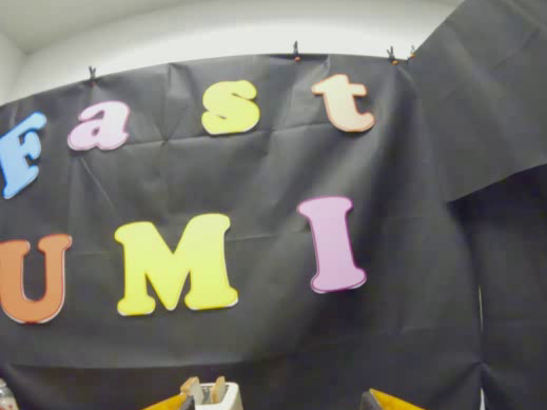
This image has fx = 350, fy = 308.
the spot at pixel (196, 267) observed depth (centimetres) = 92.5
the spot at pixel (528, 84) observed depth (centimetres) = 63.9
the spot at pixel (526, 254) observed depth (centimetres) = 71.8
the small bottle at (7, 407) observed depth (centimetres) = 45.5
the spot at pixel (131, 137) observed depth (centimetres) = 105.6
